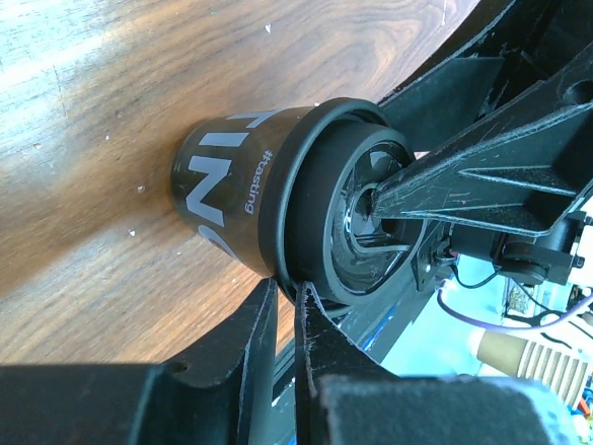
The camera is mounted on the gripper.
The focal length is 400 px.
### depth check: pixel (521, 257) beyond pixel (77, 253)?
A: Yes
B: No
A

### depth check: pixel (151, 211) beyond pixel (592, 222)?
A: No
B: Yes
A

### Taking depth into account, what's the distance between pixel (592, 222) and pixel (437, 160)?
A: 16.9 centimetres
B: 8.1 centimetres
C: 35.1 centimetres
C

### Please report the distance between the lens and pixel (437, 160).
A: 14.7 centimetres
B: 21.4 centimetres
A

